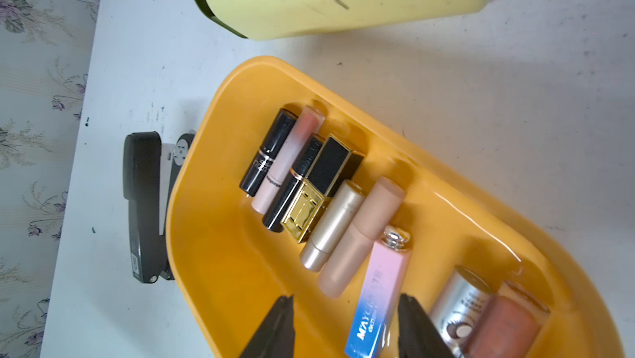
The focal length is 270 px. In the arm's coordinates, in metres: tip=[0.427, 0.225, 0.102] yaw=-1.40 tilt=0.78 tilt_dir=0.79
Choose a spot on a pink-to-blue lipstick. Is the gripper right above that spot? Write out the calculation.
Pink-to-blue lipstick: at (378, 292)
Where the gripper would land: (410, 264)
Error right in the image ≈ -0.018 m
Error up in the image ≈ -0.016 m
Image right, in the arm's axes = (cos(yaw), sin(yaw)) = (cos(-1.40), sin(-1.40)) = (0.170, -0.985)
Image up, in the arm's axes = (-sin(yaw), cos(yaw)) = (0.985, 0.170)
Move = error right × image right + error up × image up = -0.018 × (0.170, -0.985) + (-0.016) × (0.985, 0.170) = (-0.019, 0.015) m
Target = tip + move = (0.427, 0.225) + (-0.019, 0.015) = (0.408, 0.240) m
Distance to move = √((-0.019)² + 0.015²) = 0.024 m
Lined up (within 0.02 m)? 0.024 ≥ 0.02, so no
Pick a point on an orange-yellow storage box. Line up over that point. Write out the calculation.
Orange-yellow storage box: at (223, 243)
Where the gripper would land: (410, 264)
Error right in the image ≈ -0.160 m
Error up in the image ≈ 0.000 m
Image right, in the arm's axes = (cos(yaw), sin(yaw)) = (cos(-1.40), sin(-1.40)) = (0.170, -0.985)
Image up, in the arm's axes = (-sin(yaw), cos(yaw)) = (0.985, 0.170)
Move = error right × image right + error up × image up = -0.160 × (0.170, -0.985) + 0.000 × (0.985, 0.170) = (-0.027, 0.158) m
Target = tip + move = (0.427, 0.225) + (-0.027, 0.158) = (0.400, 0.383) m
Distance to move = √((-0.027)² + 0.158²) = 0.160 m
Lined up before moving (within 0.02 m)? 0.160 ≥ 0.02, so no
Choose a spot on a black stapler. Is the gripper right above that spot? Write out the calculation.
Black stapler: at (142, 209)
Where the gripper would land: (410, 264)
Error right in the image ≈ -0.262 m
Error up in the image ≈ 0.026 m
Image right, in the arm's axes = (cos(yaw), sin(yaw)) = (cos(-1.40), sin(-1.40)) = (0.170, -0.985)
Image up, in the arm's axes = (-sin(yaw), cos(yaw)) = (0.985, 0.170)
Move = error right × image right + error up × image up = -0.262 × (0.170, -0.985) + 0.026 × (0.985, 0.170) = (-0.019, 0.262) m
Target = tip + move = (0.427, 0.225) + (-0.019, 0.262) = (0.408, 0.487) m
Distance to move = √((-0.019)² + 0.262²) = 0.263 m
Lined up (within 0.02 m)? 0.263 ≥ 0.02, so no
